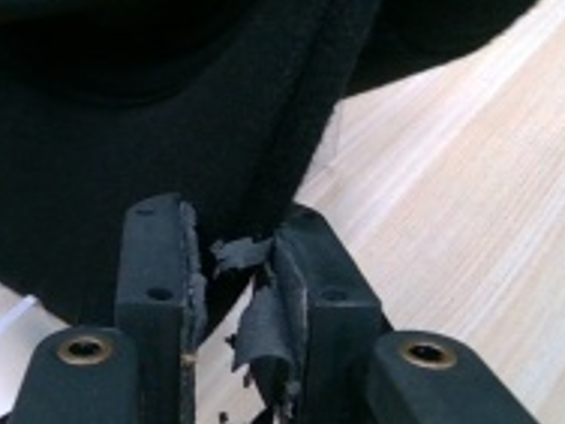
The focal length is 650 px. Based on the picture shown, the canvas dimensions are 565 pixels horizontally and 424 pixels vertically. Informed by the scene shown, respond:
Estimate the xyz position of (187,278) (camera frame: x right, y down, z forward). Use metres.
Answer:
(-0.013, 0.009, 0.086)

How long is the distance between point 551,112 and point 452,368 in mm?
288

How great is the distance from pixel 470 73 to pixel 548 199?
0.084 metres

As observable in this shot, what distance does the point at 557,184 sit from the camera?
0.998ft

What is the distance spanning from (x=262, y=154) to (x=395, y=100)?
0.248 m

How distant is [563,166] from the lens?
312mm

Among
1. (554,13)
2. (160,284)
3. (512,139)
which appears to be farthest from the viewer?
(554,13)

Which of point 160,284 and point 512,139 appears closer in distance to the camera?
point 160,284

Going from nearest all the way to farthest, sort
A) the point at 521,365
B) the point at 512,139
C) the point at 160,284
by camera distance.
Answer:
the point at 160,284
the point at 521,365
the point at 512,139

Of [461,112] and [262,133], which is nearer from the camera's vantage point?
[262,133]

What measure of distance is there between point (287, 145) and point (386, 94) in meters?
0.249

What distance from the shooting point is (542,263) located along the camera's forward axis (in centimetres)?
27.6

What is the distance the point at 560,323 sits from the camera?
10.15 inches

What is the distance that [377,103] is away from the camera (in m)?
0.333

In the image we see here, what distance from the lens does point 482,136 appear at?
32.2cm

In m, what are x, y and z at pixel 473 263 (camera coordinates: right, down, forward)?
(0.073, 0.020, 0.274)

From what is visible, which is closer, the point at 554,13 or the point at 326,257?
the point at 326,257

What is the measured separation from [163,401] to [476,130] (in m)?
0.274

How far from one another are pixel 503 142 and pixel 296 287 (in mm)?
255

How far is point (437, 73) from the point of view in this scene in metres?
0.348

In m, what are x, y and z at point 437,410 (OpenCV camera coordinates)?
(0.014, 0.019, 0.066)

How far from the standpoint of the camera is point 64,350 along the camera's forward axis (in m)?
0.070

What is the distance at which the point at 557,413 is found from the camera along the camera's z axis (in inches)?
9.24
